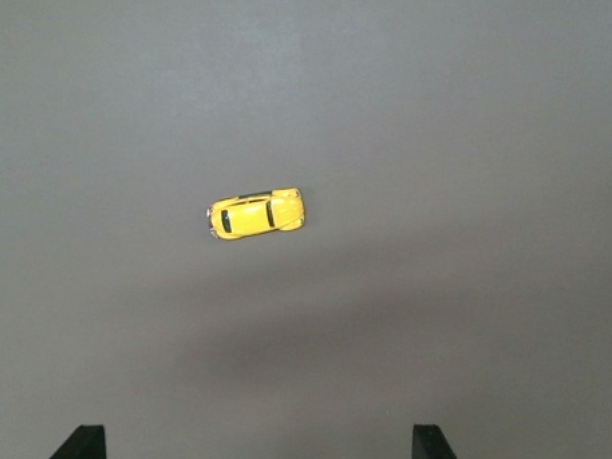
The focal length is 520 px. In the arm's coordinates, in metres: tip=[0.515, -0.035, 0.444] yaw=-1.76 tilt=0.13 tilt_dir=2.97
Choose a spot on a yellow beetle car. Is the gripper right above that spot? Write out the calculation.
Yellow beetle car: pixel (240, 217)
Where the gripper would land: (283, 209)
Error right in the picture: about -0.048 m
Error up in the picture: about -0.007 m
Picture right, in the arm's axes = (cos(yaw), sin(yaw)) = (cos(-1.76), sin(-1.76)) = (-0.188, -0.982)
Picture up, in the arm's axes = (-sin(yaw), cos(yaw)) = (0.982, -0.188)
Move = error right * picture right + error up * picture up = -0.048 * (-0.188, -0.982) + (-0.007) * (0.982, -0.188) = (0.002, 0.048) m
New position = tip + move = (0.515, -0.035) + (0.002, 0.048) = (0.517, 0.013) m
Distance to move = sqrt(0.002^2 + 0.048^2) = 0.048 m
Lined up (within 0.02 m)? 0.048 >= 0.02, so no
